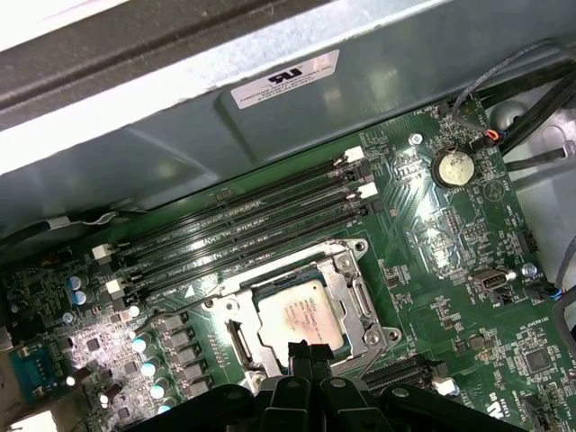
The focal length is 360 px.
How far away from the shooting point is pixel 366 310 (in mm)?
200

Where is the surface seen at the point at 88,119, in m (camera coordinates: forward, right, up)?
(0.060, -0.034, 0.017)

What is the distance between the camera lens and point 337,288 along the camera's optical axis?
200 millimetres

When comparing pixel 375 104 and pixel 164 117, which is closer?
pixel 164 117

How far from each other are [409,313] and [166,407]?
0.500ft

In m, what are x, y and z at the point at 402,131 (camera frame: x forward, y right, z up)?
(0.205, 0.066, 0.052)

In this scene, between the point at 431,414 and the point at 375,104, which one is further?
the point at 375,104

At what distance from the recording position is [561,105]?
0.211 meters

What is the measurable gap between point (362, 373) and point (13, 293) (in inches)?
8.21

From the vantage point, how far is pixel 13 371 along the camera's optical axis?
197mm

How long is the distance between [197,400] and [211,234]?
11.8cm

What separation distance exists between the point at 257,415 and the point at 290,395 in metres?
0.010

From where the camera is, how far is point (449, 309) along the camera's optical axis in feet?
0.677

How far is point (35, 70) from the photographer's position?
5.9cm

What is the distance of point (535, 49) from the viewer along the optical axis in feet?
0.553

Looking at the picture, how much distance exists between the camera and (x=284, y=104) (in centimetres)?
11.7

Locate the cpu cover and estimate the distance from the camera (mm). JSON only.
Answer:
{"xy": [364, 301], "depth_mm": 200}
